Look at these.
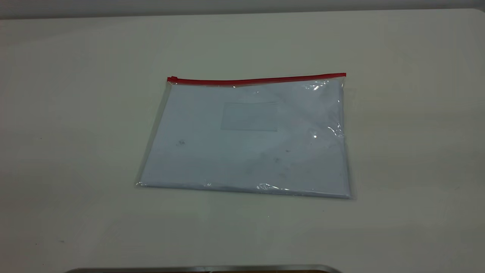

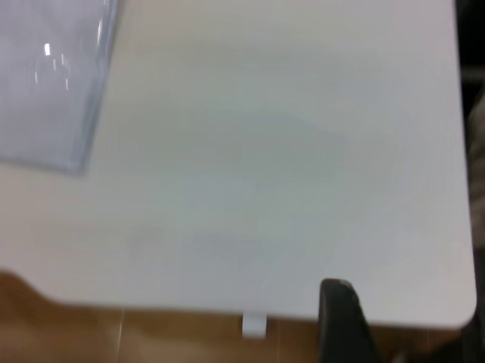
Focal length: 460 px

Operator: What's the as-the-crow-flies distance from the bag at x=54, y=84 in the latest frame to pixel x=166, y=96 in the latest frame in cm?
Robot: 11.0
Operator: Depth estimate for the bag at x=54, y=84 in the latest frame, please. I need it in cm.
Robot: 46.1
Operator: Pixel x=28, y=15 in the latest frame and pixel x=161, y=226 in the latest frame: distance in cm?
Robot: 25.9
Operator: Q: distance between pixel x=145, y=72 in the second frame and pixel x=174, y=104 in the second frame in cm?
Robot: 4.5
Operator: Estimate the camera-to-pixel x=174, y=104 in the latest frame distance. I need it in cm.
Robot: 47.0
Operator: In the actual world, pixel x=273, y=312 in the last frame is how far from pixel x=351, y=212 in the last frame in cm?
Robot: 12.5
